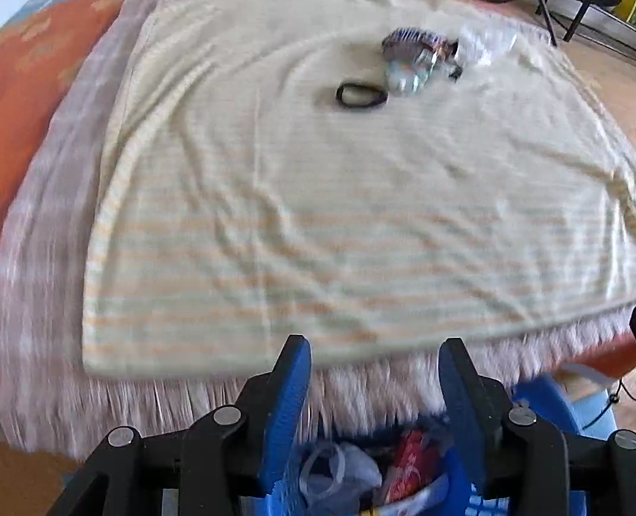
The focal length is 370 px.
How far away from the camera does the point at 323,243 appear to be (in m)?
0.214

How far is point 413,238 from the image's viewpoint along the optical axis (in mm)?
222

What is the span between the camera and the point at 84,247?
0.197 meters

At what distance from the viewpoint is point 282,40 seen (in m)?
0.314

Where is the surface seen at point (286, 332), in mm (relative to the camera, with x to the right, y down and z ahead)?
(-17, 39, 188)

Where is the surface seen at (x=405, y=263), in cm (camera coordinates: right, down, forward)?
(5.2, 0.3, 21.3)

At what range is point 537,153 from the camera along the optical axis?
27.8 centimetres

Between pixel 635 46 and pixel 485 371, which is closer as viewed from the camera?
pixel 485 371

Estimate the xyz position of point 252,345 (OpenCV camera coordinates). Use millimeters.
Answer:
(-34, 44, 183)

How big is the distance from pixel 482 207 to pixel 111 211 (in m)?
0.250

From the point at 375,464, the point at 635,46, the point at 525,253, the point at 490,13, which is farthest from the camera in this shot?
the point at 635,46

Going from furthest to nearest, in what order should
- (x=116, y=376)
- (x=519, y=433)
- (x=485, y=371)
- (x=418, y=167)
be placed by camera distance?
(x=418, y=167) → (x=485, y=371) → (x=116, y=376) → (x=519, y=433)

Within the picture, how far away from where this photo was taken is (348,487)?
0.361m

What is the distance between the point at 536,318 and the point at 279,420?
0.192 metres

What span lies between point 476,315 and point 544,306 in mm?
54

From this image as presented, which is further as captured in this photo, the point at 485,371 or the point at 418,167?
the point at 418,167

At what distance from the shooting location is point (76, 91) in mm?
276

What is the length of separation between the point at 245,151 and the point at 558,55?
52.2 cm

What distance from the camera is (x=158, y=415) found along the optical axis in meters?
0.165

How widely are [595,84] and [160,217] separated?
64.84 inches

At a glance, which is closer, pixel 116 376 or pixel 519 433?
pixel 519 433

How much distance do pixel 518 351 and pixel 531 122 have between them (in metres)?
0.243

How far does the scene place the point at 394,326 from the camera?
0.635 feet
